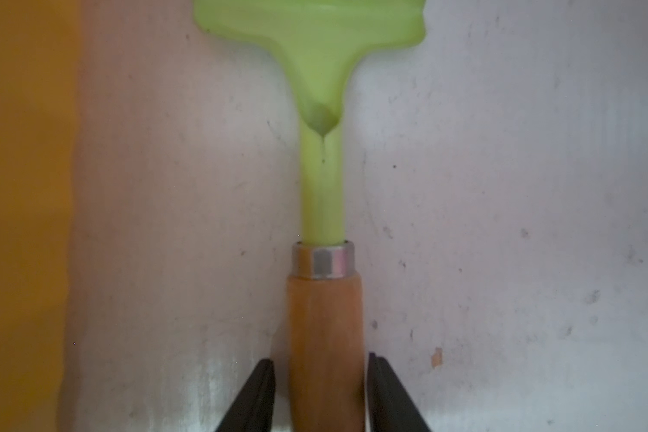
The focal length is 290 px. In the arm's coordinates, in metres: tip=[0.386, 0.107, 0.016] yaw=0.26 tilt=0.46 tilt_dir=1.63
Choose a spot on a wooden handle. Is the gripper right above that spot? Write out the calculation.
Wooden handle: pixel (324, 308)
Spot straight below the gripper: (327, 374)
Error right in the image ≈ -0.003 m
Error up in the image ≈ 0.026 m
Image right, in the arm's axes = (cos(yaw), sin(yaw)) = (cos(0.26), sin(0.26)) = (0.966, 0.257)
Image up, in the arm's axes = (-sin(yaw), cos(yaw)) = (-0.257, 0.966)
Move = error right × image right + error up × image up = -0.003 × (0.966, 0.257) + 0.026 × (-0.257, 0.966) = (-0.010, 0.024) m
Target = tip + move = (0.386, 0.107) + (-0.010, 0.024) = (0.376, 0.131) m
Distance to move = √((-0.010)² + 0.024²) = 0.026 m
Lined up (within 0.02 m)? 0.026 ≥ 0.02, so no
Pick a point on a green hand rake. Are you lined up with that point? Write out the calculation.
Green hand rake: pixel (321, 85)
Spot straight below the gripper: (327, 374)
Error right in the image ≈ -0.003 m
Error up in the image ≈ 0.085 m
Image right, in the arm's axes = (cos(yaw), sin(yaw)) = (cos(0.26), sin(0.26)) = (0.966, 0.257)
Image up, in the arm's axes = (-sin(yaw), cos(yaw)) = (-0.257, 0.966)
Move = error right × image right + error up × image up = -0.003 × (0.966, 0.257) + 0.085 × (-0.257, 0.966) = (-0.025, 0.081) m
Target = tip + move = (0.386, 0.107) + (-0.025, 0.081) = (0.361, 0.188) m
Distance to move = √((-0.025)² + 0.081²) = 0.085 m
Lined up (within 0.02 m)? 0.085 ≥ 0.02, so no
